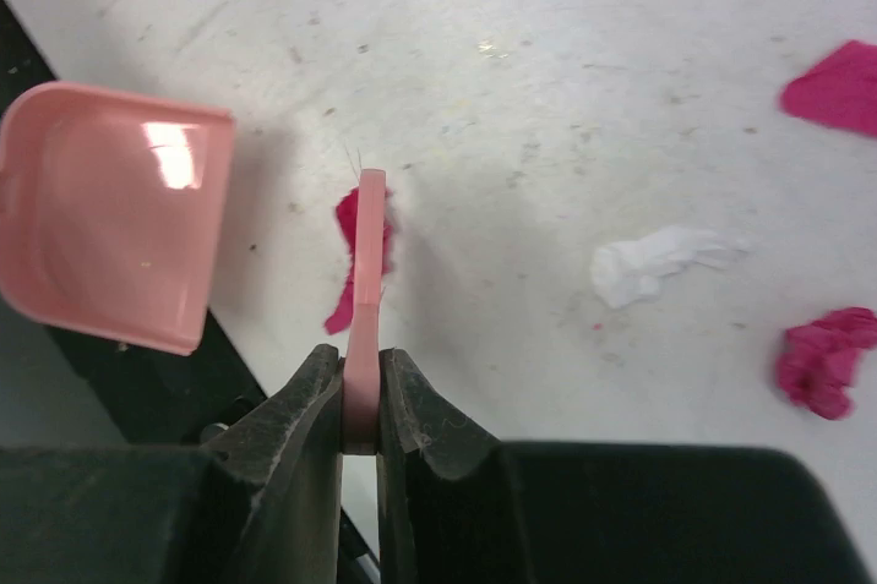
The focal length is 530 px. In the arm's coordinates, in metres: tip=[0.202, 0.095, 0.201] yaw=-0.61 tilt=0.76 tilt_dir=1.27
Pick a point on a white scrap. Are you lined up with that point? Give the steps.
White scrap: pixel (631, 263)
Where the gripper would land if it went straight down: (359, 357)
Error right in the image: about 0.103 m
Error up in the image: about 0.011 m
Image right, in the arm's axes = (cos(yaw), sin(yaw)) = (cos(-0.61), sin(-0.61)) = (0.820, -0.573)
Image up, in the arm's axes = (-sin(yaw), cos(yaw)) = (0.573, 0.820)
Move = error right * image right + error up * image up = 0.103 * (0.820, -0.573) + 0.011 * (0.573, 0.820) = (0.091, -0.050) m
New position = tip + move = (0.202, 0.095) + (0.091, -0.050) = (0.293, 0.045) m
Distance to move = sqrt(0.091^2 + (-0.050)^2) = 0.104 m
Lined up (within 0.02 m)? 0.104 >= 0.02, so no
